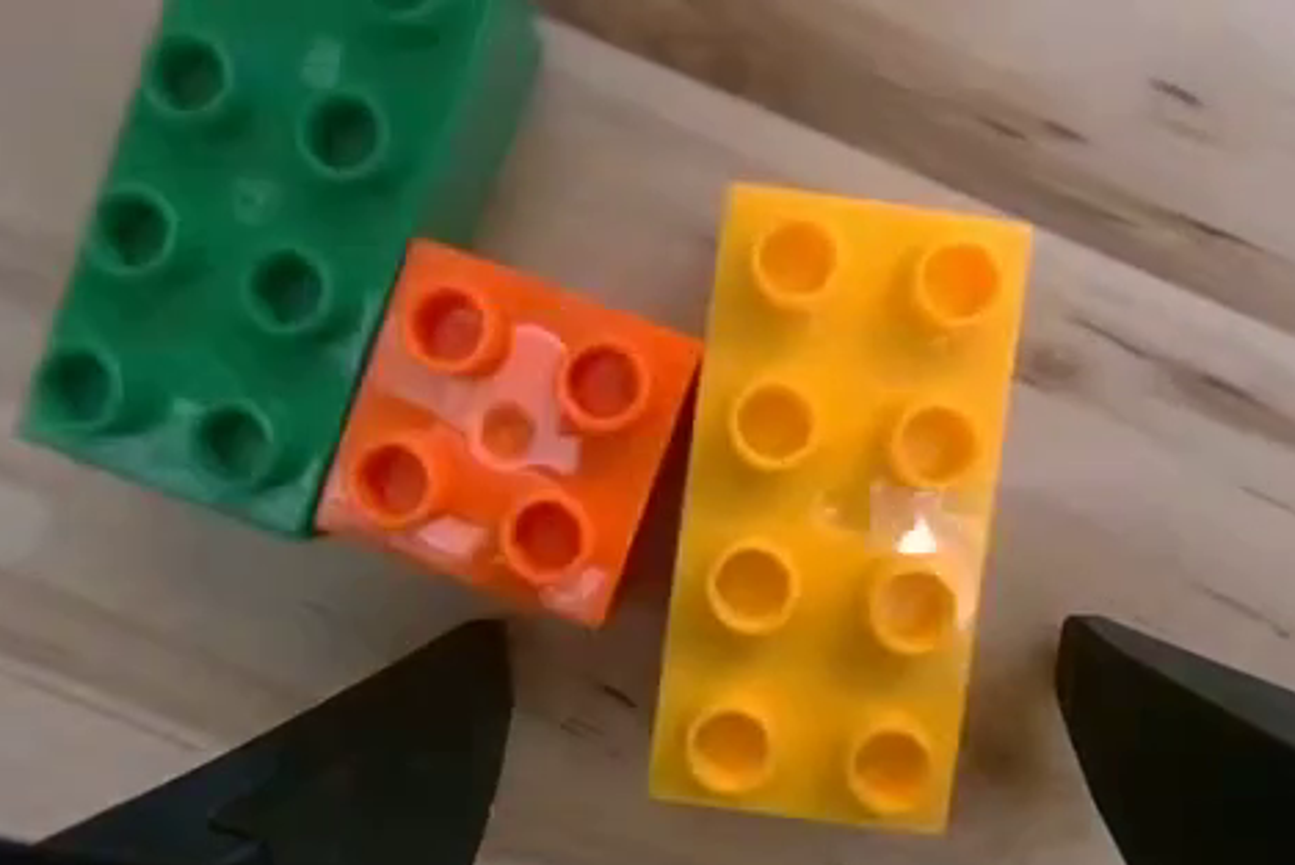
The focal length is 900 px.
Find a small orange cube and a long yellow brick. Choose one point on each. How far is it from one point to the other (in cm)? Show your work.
Small orange cube: pixel (506, 457), depth ≈ 8.8 cm
Long yellow brick: pixel (846, 498), depth ≈ 8.7 cm
Difference in the image plane ≈ 3.3 cm
Depth difference = 8.8 − 8.7 = 0.1 cm
Total distance = √(difference in the image plane² + depth difference²) = √(3.3² + 0.1²) = 3.3 cm
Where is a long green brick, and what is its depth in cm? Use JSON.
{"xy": [266, 233], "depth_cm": 8.8}
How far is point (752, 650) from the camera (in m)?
0.088
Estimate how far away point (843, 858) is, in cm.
11.2
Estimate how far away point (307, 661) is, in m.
0.111
